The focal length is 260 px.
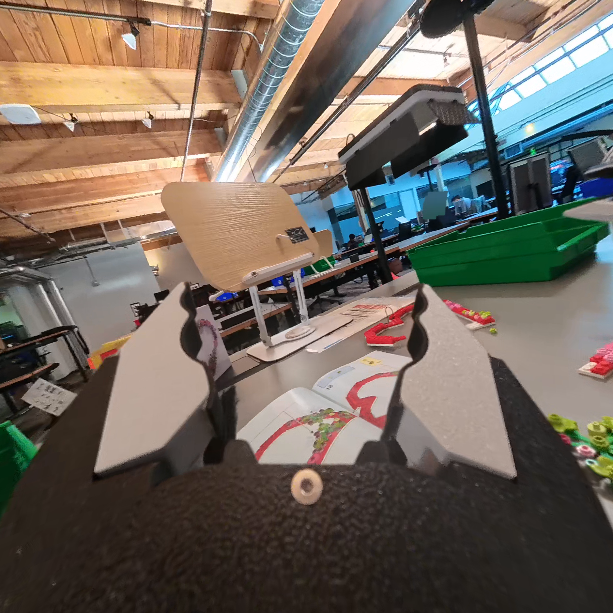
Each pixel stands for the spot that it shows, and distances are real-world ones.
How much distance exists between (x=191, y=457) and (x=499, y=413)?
0.261 feet

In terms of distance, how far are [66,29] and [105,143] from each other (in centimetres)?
161.1

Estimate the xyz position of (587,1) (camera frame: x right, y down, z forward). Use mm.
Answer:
(4021, -4388, 3796)

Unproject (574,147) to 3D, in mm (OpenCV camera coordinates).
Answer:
(2212, -1321, 2195)

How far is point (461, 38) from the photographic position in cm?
420.8

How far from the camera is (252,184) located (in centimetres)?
62.5

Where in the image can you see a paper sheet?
[367,310]

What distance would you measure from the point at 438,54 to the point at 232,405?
6461 mm

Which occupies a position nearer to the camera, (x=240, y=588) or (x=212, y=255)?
(x=240, y=588)

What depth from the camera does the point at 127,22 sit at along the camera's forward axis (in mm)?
2275

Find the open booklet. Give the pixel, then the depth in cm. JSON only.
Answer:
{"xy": [333, 391], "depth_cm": 31.7}

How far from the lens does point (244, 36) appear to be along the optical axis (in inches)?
113.66

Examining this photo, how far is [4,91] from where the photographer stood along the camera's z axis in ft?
7.576

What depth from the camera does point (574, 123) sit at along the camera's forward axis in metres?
4.843

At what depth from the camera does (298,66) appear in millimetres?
2792

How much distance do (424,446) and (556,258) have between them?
1.744 ft

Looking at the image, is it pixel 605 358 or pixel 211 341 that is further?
pixel 211 341

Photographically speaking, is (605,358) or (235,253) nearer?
(605,358)

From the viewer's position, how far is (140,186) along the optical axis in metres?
4.892
